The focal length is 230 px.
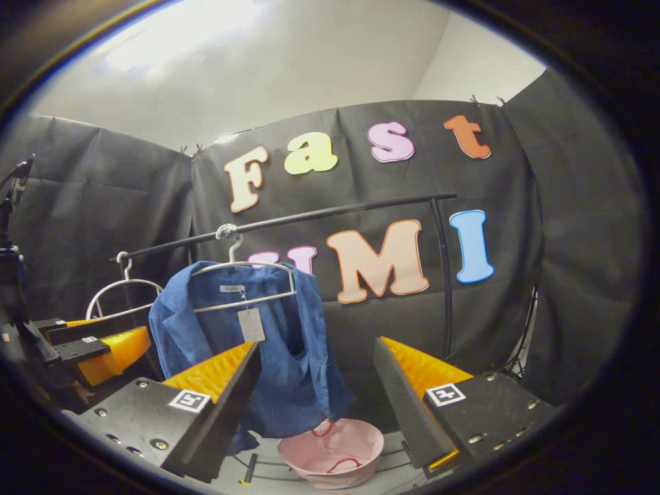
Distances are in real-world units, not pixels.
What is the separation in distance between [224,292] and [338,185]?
65.9 cm

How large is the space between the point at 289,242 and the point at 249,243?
21.0cm

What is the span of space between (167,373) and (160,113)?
150.3 centimetres

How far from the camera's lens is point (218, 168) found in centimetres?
105.3

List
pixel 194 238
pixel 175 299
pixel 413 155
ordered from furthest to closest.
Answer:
1. pixel 413 155
2. pixel 194 238
3. pixel 175 299

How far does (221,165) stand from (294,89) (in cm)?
69.5

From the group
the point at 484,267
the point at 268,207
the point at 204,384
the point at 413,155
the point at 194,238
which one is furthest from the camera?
the point at 268,207

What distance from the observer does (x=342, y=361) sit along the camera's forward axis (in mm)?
763

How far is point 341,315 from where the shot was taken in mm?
809

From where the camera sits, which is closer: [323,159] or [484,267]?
[484,267]

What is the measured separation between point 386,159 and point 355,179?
17.5 cm

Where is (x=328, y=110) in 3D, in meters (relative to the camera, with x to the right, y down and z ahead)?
(0.007, -0.817, 0.943)

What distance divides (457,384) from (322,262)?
80.9cm

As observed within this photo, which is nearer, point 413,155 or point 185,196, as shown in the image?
point 413,155

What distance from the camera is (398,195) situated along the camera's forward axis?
0.82 meters

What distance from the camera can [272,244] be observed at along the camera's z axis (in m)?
0.95

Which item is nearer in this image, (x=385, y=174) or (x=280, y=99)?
(x=385, y=174)

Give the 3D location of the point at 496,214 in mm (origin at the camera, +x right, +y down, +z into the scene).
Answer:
(683, -158, 699)

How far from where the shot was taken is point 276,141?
38.49 inches

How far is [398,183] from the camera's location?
82.1 centimetres

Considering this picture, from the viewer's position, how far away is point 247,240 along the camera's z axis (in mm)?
982

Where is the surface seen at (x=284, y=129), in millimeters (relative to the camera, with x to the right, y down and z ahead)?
(-226, -705, 981)

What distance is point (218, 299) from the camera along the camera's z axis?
406 mm
